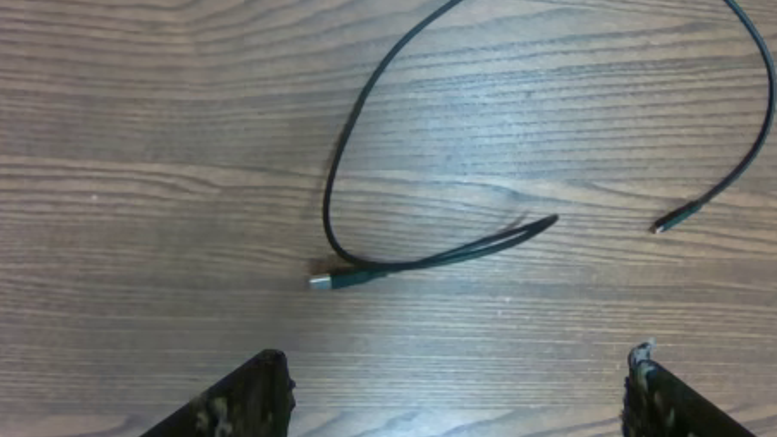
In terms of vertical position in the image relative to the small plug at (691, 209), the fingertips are further down.
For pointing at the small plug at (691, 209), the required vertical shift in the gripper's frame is down.
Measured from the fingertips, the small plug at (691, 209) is 35.2 centimeters away.
